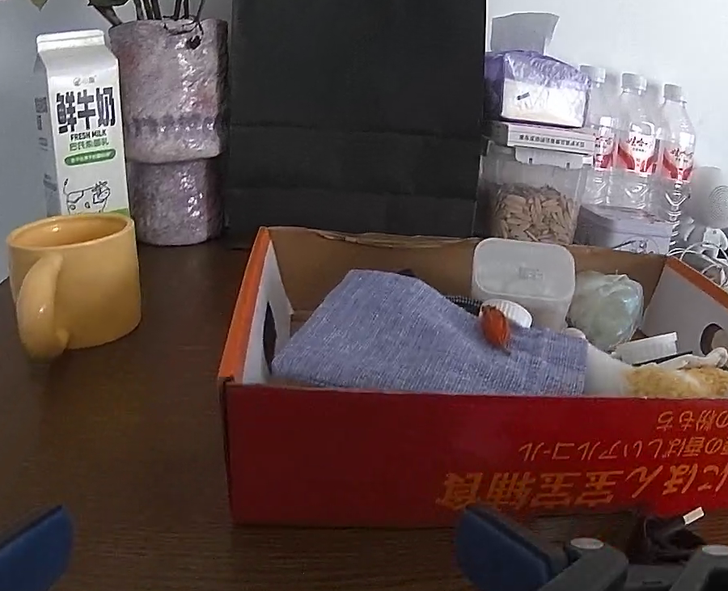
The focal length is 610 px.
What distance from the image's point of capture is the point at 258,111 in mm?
586

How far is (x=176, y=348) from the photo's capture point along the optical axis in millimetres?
398

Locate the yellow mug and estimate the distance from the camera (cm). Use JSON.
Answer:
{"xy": [75, 298], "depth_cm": 37.0}

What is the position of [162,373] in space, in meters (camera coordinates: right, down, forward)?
(-0.127, 0.049, 0.363)

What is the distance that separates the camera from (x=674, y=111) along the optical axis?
691 millimetres

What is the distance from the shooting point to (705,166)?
72.6 cm

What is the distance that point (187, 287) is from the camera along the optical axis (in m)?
0.508

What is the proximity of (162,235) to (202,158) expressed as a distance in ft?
0.315

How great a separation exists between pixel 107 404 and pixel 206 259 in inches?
10.80

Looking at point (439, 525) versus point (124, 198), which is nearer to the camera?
point (439, 525)

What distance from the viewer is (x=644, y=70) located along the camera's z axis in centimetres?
70.0

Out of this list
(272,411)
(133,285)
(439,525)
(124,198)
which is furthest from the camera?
(124,198)

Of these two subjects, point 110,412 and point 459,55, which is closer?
point 110,412

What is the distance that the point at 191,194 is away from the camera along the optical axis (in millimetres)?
613

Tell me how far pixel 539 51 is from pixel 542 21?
0.112 ft

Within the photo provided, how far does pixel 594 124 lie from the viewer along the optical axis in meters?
0.681

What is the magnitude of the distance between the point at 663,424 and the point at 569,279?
137mm

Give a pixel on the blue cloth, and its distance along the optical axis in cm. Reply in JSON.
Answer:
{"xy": [431, 347], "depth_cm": 28.4}

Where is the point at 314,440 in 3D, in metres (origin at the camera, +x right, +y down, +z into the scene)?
(-0.018, 0.055, 0.224)
